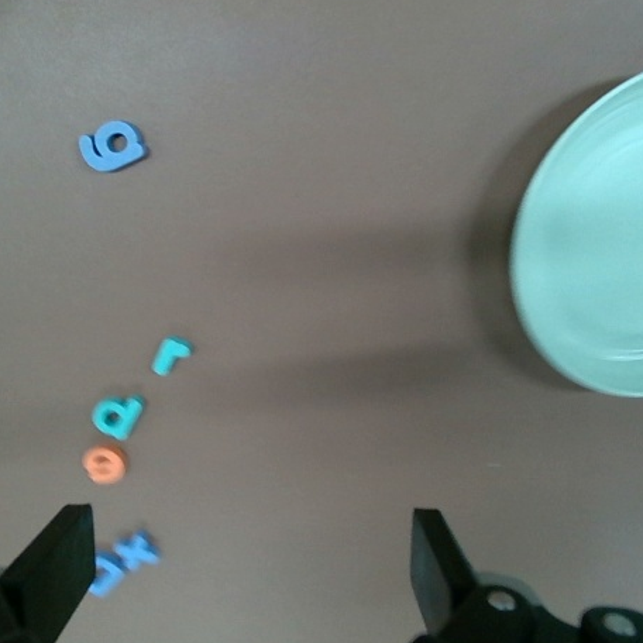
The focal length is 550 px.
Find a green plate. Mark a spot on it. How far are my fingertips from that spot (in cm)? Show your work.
Where the fingertips would meet: at (258, 521), depth ≈ 16.4 cm
Green plate: at (626, 255), depth ≈ 33.6 cm
Ahead = object depth − fingertip depth = 33.6 − 16.4 = 17.2 cm
Right of the fingertips ≈ 21.7 cm
Down from the fingertips ≈ -10.1 cm
Total distance = √(ahead² + right² + down²) = √(17.2² + 21.7² + (-10.1)²) = 29.5 cm
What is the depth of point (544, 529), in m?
0.408
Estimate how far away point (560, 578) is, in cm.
42.3
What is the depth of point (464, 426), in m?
0.377
